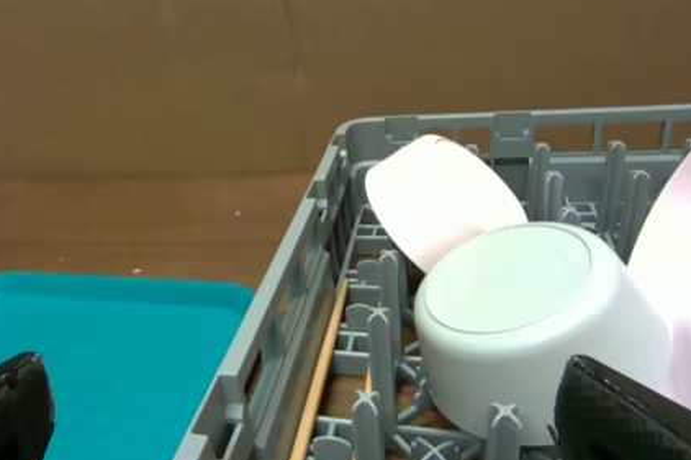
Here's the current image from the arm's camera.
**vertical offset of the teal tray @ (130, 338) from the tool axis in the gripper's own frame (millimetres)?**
down by 197

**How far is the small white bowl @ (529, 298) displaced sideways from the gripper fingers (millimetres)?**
right by 96

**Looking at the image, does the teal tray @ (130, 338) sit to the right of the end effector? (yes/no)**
no

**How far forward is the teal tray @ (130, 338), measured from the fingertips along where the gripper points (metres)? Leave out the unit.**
0.243

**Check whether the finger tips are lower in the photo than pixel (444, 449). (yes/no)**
no

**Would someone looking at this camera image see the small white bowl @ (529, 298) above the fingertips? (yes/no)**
yes

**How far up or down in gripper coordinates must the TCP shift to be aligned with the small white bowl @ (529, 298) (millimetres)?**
down by 65

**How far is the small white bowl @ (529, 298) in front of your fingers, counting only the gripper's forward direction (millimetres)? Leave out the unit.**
113

